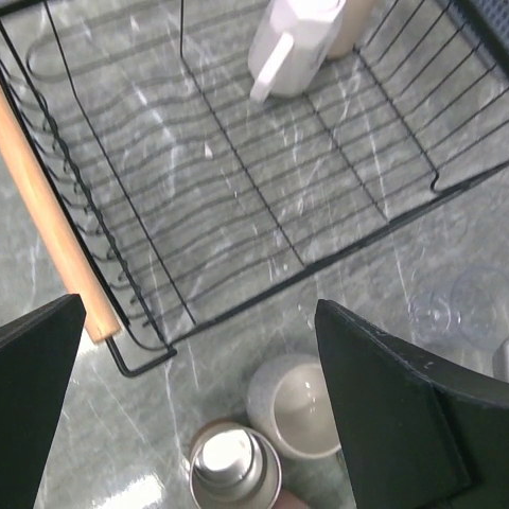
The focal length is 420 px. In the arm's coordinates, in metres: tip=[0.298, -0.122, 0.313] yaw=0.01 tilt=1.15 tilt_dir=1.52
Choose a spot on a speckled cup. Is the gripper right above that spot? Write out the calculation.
Speckled cup: pixel (287, 398)
Going straight down, the gripper lands at: (178, 337)
Gap right in the picture ≈ 0.107 m
Gap up in the picture ≈ -0.047 m
Picture right, in the arm's axes = (cos(yaw), sin(yaw)) = (cos(0.01), sin(0.01)) = (1.000, 0.010)
Picture up, in the arm's axes = (-sin(yaw), cos(yaw)) = (-0.010, 1.000)
Move = gap right × picture right + gap up × picture up = 0.107 × (1.000, 0.010) + (-0.047) × (-0.010, 1.000) = (0.107, -0.046) m
New position = tip + move = (0.298, -0.122) + (0.107, -0.046) = (0.405, -0.168) m
Length of the move = √(0.107² + (-0.046)²) = 0.116 m
Lined up (within 0.02 m)? 0.116 ≥ 0.02, so no
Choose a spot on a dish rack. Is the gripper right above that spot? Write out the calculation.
Dish rack: pixel (206, 198)
Going straight down, the gripper lands at: (178, 337)
Gap right in the picture ≈ 0.034 m
Gap up in the picture ≈ 0.168 m
Picture right, in the arm's axes = (cos(yaw), sin(yaw)) = (cos(0.01), sin(0.01)) = (1.000, 0.010)
Picture up, in the arm's axes = (-sin(yaw), cos(yaw)) = (-0.010, 1.000)
Move = gap right × picture right + gap up × picture up = 0.034 × (1.000, 0.010) + 0.168 × (-0.010, 1.000) = (0.032, 0.168) m
New position = tip + move = (0.298, -0.122) + (0.032, 0.168) = (0.330, 0.046) m
Length of the move = √(0.032² + 0.168²) = 0.171 m
Lined up (within 0.02 m)? 0.171 ≥ 0.02, so no
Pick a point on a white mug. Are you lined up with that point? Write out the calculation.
White mug: pixel (297, 31)
Going straight down, the gripper lands at: (178, 337)
Gap right in the picture ≈ 0.107 m
Gap up in the picture ≈ 0.296 m
Picture right, in the arm's axes = (cos(yaw), sin(yaw)) = (cos(0.01), sin(0.01)) = (1.000, 0.010)
Picture up, in the arm's axes = (-sin(yaw), cos(yaw)) = (-0.010, 1.000)
Move = gap right × picture right + gap up × picture up = 0.107 × (1.000, 0.010) + 0.296 × (-0.010, 1.000) = (0.104, 0.297) m
New position = tip + move = (0.298, -0.122) + (0.104, 0.297) = (0.402, 0.175) m
Length of the move = √(0.104² + 0.297²) = 0.315 m
Lined up (within 0.02 m)? 0.315 ≥ 0.02, so no
